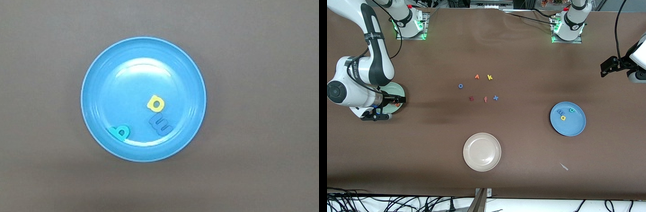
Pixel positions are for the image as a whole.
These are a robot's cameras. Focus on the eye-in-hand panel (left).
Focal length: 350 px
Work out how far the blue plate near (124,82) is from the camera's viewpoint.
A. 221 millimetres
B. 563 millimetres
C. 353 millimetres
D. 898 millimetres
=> B
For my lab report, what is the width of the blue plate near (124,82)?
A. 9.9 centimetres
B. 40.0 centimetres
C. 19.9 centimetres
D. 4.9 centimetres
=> C
